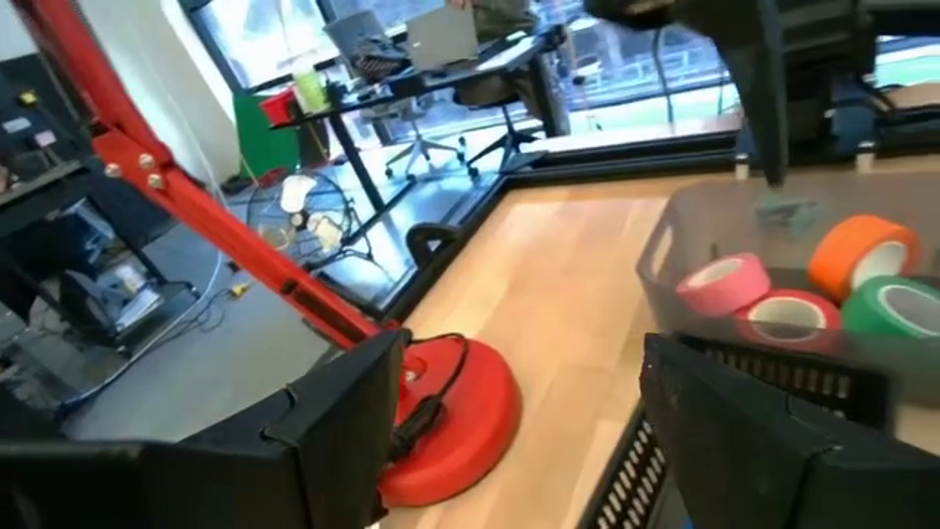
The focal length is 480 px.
Compared to the roll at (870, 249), which way vertically is the black slotted basket at (635, 501) in the image, down or up? -> down
Relative to the black slotted basket at (635, 501), is the gripper on the left side? -> yes
Is the end effector's horizontal position to the right of the roll? -> no
